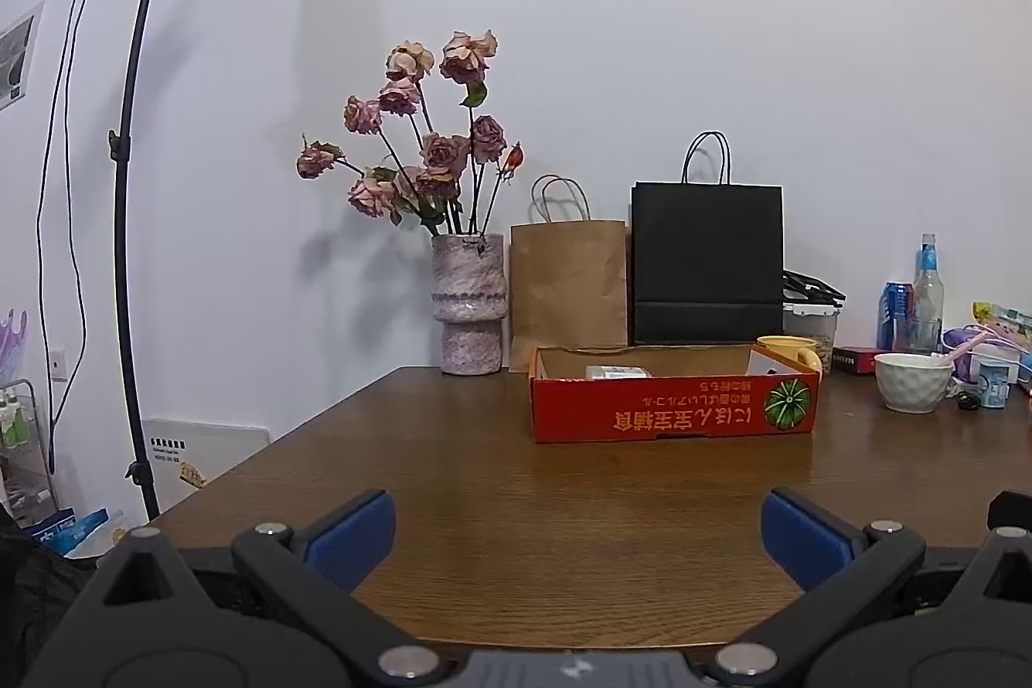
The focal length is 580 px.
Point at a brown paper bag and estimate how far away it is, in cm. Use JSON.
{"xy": [568, 291], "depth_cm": 99.3}
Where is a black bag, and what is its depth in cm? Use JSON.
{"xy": [707, 264], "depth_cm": 93.1}
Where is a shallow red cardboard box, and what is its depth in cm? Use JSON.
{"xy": [672, 412], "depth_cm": 61.5}
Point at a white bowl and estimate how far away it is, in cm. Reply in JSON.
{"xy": [914, 383], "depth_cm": 67.5}
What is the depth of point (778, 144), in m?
1.00
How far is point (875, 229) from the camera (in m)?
1.01
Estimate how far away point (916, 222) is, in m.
1.00
